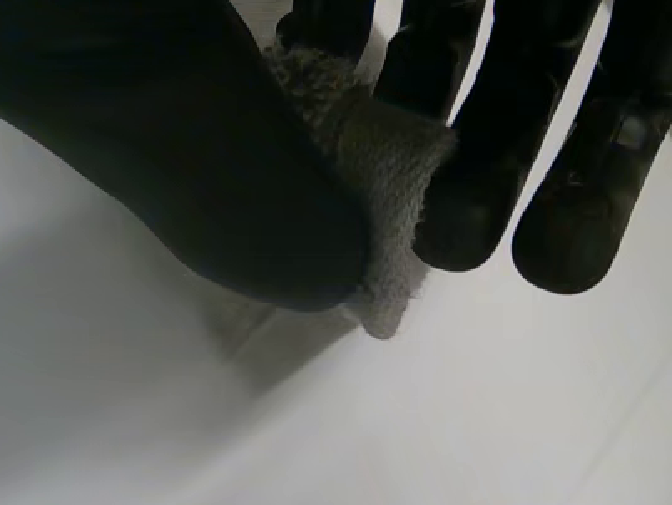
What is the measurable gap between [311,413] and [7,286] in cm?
13.8

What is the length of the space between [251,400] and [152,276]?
68mm

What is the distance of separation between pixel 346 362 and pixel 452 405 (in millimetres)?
74

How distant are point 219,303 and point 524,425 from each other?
0.208 meters

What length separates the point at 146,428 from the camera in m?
0.254

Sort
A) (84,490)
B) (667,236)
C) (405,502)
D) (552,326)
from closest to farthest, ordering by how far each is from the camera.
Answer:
(84,490)
(405,502)
(552,326)
(667,236)

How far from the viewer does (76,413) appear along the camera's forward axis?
9.46 inches

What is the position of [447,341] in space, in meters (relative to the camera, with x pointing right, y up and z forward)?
(0.063, -0.050, 0.368)

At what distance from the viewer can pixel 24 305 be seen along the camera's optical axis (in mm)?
239

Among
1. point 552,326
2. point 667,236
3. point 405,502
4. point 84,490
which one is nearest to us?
point 84,490

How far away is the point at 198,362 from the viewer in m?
0.273

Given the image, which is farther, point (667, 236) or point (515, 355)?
point (667, 236)

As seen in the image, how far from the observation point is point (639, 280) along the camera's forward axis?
0.534 metres

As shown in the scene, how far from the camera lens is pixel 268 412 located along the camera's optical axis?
287mm

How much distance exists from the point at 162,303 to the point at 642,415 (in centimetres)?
37.4

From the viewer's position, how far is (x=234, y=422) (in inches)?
10.85

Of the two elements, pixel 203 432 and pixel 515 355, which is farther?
pixel 515 355

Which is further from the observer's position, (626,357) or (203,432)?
(626,357)

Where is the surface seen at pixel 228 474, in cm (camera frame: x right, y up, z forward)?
(-4.5, -9.2, 26.8)

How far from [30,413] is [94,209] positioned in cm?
8.0

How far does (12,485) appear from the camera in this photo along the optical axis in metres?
0.223

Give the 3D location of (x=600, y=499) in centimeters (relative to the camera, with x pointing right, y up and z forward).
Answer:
(17.3, -16.0, 41.4)

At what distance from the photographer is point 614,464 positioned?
17.11 inches
